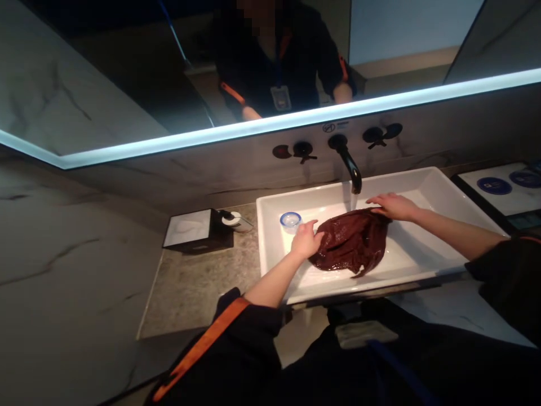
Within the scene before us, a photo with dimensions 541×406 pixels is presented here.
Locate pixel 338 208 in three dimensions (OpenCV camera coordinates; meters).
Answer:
(0.242, 0.029, 0.618)

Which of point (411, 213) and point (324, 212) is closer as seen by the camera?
point (411, 213)

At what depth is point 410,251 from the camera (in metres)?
0.45

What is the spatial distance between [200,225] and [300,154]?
0.43 m

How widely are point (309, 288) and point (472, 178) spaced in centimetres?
73.8

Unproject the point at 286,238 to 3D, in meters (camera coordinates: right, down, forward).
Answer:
(0.058, 0.167, 0.645)

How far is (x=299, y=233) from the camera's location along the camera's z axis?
17.81 inches

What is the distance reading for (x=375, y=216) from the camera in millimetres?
468

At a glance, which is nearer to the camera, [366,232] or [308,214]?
[366,232]

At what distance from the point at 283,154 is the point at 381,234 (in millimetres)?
427

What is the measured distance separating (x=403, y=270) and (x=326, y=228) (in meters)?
0.27

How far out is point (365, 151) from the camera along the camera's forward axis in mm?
519

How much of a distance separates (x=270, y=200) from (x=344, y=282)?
377mm

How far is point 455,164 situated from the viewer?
601 mm

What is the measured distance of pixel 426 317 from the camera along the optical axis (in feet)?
2.78

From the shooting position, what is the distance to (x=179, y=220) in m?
0.69

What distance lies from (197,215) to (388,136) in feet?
2.27

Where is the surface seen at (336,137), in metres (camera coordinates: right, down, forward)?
(0.182, -0.243, 0.476)

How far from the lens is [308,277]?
0.50 metres

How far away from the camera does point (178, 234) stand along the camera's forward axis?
2.104 feet

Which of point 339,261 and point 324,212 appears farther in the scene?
point 324,212
